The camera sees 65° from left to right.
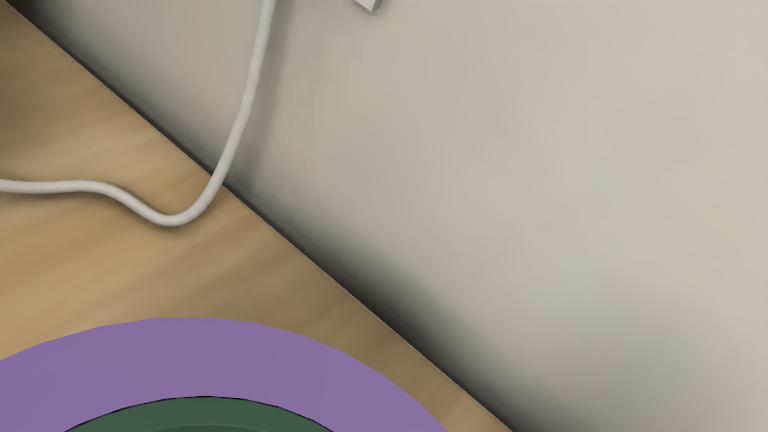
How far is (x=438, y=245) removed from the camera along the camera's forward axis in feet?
0.968

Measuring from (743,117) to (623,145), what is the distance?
4.0 cm

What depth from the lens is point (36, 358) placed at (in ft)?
0.402

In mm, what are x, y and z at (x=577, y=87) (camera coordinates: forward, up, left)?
(225, 48, -72)

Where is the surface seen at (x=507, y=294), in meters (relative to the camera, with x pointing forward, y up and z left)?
(0.285, -0.037, -0.058)

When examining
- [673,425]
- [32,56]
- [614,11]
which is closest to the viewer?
[614,11]

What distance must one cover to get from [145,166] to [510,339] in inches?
8.41

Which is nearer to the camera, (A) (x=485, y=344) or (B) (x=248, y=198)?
(A) (x=485, y=344)

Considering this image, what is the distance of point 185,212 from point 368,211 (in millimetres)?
92

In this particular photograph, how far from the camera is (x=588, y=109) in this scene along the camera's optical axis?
227 millimetres

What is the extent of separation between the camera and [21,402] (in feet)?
0.380

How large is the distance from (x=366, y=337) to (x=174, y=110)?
181 millimetres

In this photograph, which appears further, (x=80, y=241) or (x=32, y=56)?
(x=32, y=56)

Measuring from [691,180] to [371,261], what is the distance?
0.538 feet

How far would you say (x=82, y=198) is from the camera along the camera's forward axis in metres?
0.300

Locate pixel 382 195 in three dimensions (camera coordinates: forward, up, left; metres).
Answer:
(0.301, 0.010, 0.001)

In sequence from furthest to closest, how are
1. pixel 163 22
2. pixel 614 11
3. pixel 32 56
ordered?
pixel 32 56 > pixel 163 22 > pixel 614 11

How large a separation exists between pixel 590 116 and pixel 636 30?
0.034m

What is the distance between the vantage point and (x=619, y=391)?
0.273 metres

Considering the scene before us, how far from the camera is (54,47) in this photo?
0.370 metres

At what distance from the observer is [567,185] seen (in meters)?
0.244

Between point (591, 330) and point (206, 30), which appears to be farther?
point (206, 30)

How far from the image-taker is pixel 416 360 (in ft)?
1.002
